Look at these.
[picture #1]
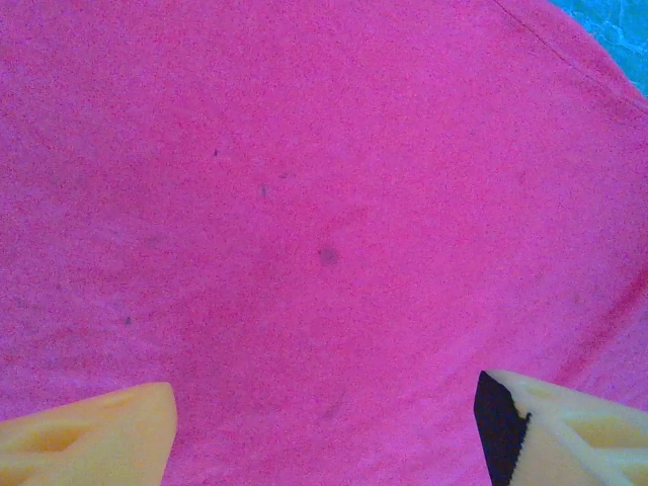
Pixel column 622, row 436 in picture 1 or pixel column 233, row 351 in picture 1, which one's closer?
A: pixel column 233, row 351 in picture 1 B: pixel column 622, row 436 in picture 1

B: pixel column 622, row 436 in picture 1

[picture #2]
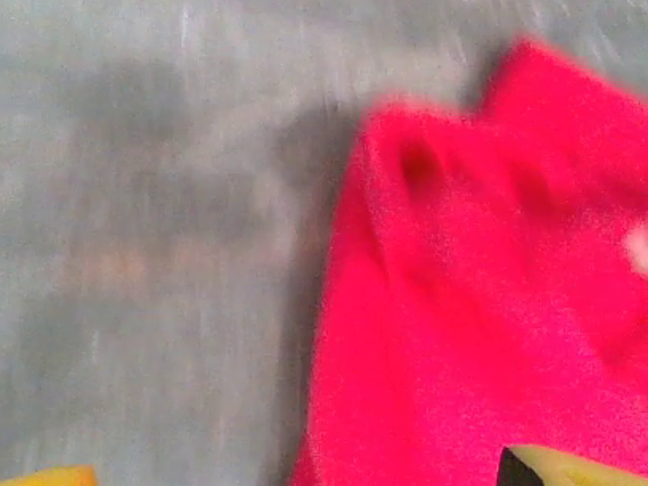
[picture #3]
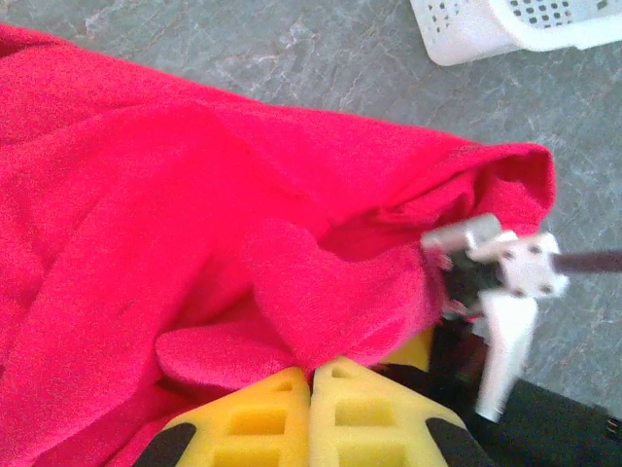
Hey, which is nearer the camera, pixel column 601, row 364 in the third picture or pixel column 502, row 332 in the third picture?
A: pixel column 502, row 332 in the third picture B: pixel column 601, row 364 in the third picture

A: pixel column 502, row 332 in the third picture

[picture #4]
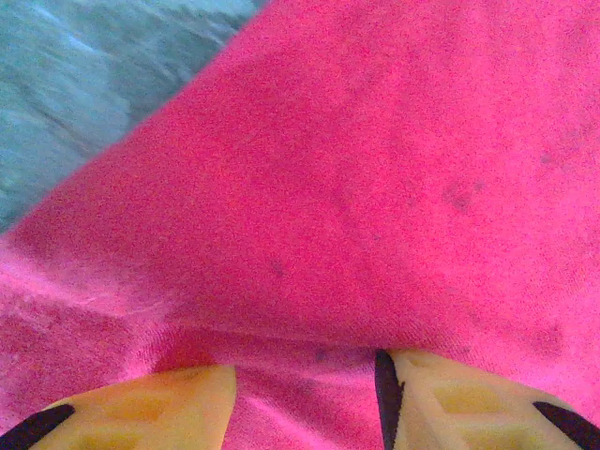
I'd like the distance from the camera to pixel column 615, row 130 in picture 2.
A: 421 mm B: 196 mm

B: 196 mm

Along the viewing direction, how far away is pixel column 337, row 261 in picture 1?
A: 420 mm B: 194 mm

B: 194 mm

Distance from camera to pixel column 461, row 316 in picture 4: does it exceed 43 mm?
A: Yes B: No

A: Yes

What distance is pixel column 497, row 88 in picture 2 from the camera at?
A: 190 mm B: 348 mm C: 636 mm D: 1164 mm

A: 190 mm

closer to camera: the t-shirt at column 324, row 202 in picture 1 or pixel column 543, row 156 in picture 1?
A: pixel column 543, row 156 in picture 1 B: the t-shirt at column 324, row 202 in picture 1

B: the t-shirt at column 324, row 202 in picture 1

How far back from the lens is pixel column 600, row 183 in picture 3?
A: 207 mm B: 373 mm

B: 373 mm

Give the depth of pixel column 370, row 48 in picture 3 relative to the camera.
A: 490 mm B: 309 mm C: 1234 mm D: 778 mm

B: 309 mm

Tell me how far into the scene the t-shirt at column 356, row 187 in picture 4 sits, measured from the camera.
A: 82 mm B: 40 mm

A: 82 mm

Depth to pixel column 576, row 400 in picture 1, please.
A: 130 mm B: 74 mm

B: 74 mm

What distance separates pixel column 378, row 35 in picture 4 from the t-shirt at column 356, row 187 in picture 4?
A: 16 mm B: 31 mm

B: 31 mm

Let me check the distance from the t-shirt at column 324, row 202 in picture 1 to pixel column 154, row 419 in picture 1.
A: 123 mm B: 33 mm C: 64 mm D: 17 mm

A: 123 mm

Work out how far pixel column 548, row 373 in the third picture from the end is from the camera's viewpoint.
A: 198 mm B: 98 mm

A: 198 mm

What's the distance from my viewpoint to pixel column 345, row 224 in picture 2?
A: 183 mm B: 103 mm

A: 183 mm

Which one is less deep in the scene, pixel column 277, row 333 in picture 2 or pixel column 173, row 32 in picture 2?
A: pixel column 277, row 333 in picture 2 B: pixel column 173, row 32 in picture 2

B: pixel column 173, row 32 in picture 2

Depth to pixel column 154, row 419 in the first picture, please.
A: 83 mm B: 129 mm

A: 83 mm

